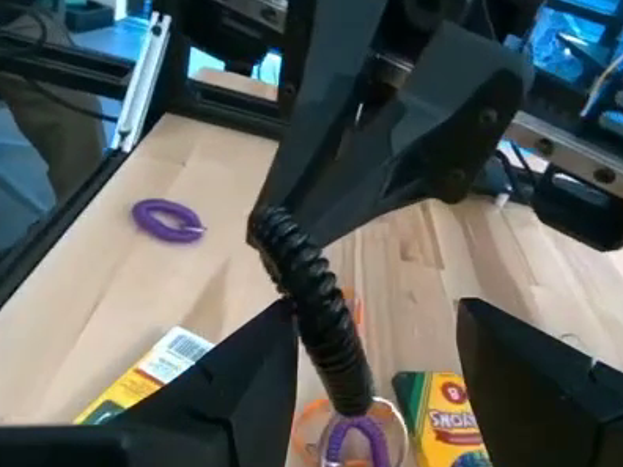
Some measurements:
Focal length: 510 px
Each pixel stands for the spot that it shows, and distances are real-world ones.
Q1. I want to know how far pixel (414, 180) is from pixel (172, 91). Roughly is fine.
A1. I get 48 centimeters.

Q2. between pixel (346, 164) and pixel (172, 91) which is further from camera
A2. That's pixel (172, 91).

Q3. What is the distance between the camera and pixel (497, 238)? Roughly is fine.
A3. It's roughly 54 centimeters from the lens.

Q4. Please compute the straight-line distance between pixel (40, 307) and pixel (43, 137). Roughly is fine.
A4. Roughly 107 centimeters in a straight line.

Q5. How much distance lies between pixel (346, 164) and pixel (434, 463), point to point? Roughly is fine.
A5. They're about 23 centimeters apart.

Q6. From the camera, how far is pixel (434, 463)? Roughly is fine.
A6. Somewhere near 29 centimeters.

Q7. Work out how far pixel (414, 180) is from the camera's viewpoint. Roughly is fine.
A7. About 16 centimeters from the camera.

